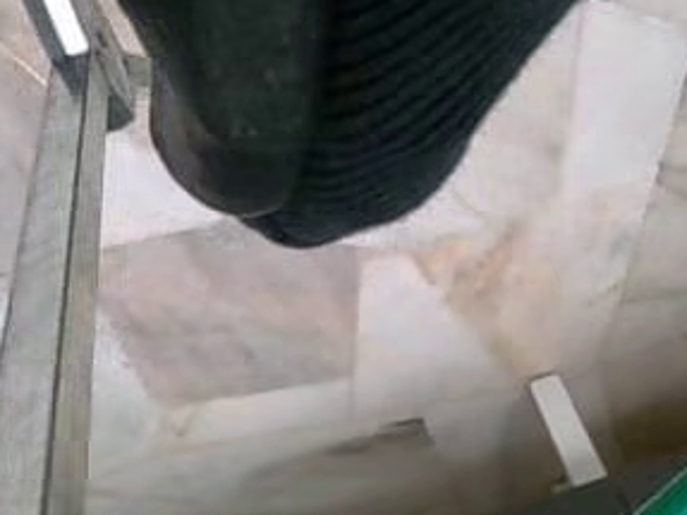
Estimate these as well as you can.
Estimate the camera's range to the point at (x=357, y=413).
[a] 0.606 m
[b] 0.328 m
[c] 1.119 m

c

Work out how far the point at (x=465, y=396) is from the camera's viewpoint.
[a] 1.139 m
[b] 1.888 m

a

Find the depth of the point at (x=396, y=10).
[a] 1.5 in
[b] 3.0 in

b

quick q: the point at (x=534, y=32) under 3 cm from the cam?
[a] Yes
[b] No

b

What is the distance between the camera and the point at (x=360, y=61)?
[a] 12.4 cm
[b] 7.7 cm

b

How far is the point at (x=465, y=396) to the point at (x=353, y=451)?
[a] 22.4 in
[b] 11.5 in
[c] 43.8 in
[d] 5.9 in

d

